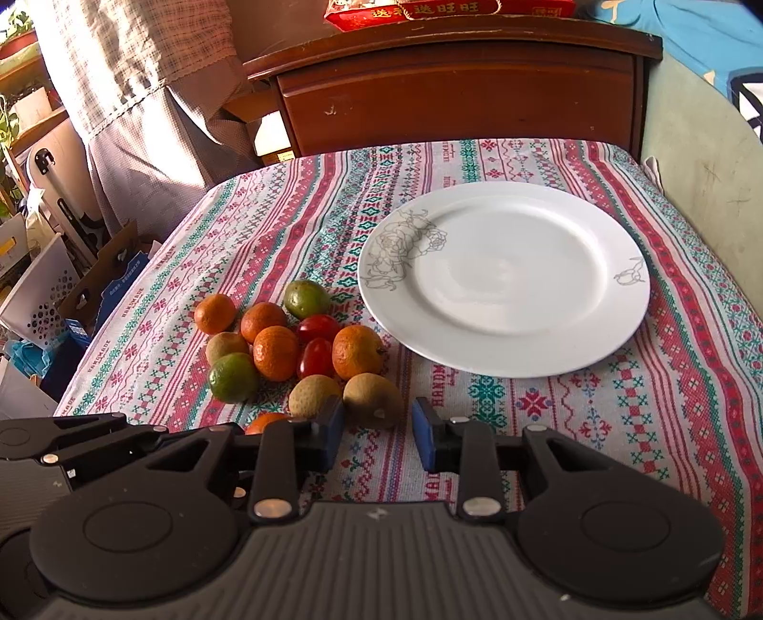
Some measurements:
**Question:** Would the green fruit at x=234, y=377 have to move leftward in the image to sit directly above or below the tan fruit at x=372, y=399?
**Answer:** no

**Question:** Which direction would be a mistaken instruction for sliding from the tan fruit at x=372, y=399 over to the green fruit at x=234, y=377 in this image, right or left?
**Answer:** right

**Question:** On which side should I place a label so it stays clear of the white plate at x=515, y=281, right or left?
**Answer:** left

